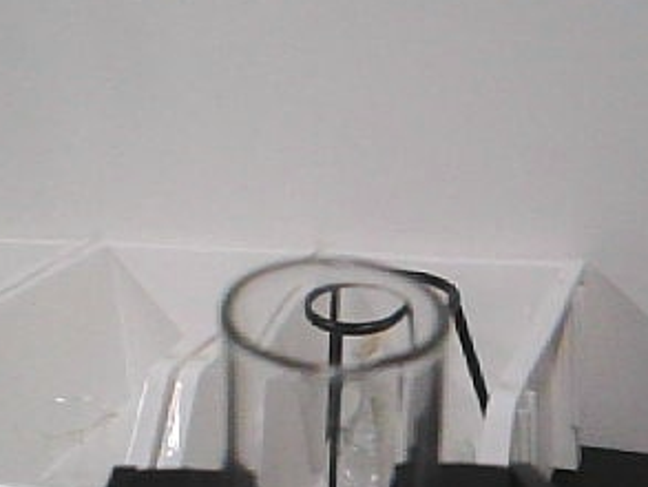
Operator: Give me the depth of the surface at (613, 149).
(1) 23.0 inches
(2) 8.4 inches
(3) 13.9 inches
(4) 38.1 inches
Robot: (1)
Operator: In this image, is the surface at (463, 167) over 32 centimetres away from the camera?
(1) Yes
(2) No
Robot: (1)
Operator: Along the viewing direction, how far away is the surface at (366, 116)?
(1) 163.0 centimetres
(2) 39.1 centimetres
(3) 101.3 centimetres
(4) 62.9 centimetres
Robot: (4)
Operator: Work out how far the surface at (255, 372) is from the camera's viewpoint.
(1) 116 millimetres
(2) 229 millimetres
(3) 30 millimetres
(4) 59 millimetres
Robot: (1)
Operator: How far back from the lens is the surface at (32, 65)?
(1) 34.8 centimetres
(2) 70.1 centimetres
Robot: (2)
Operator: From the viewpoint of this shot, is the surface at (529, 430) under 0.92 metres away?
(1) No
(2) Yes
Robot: (2)
